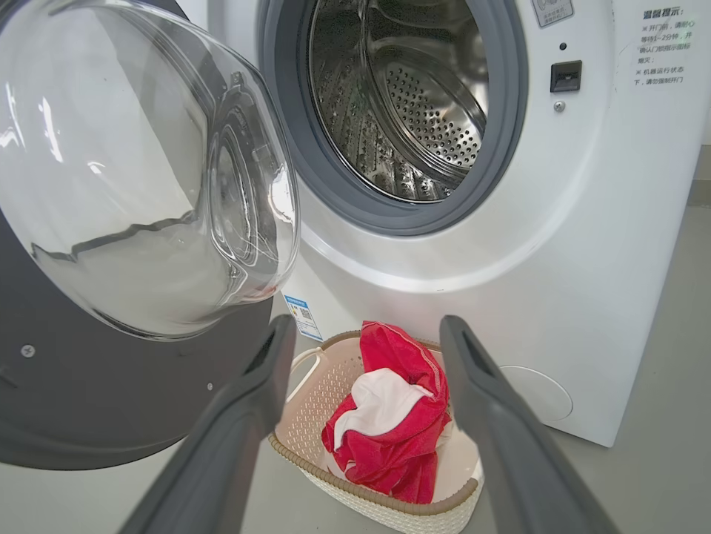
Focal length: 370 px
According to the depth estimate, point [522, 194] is 13.8 inches from the camera.
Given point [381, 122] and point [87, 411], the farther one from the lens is point [381, 122].
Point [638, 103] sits 9.8 inches from the camera.
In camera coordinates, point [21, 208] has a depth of 7.9 inches.
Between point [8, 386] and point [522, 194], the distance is 15.9 inches.
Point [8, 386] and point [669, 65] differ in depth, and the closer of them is point [8, 386].
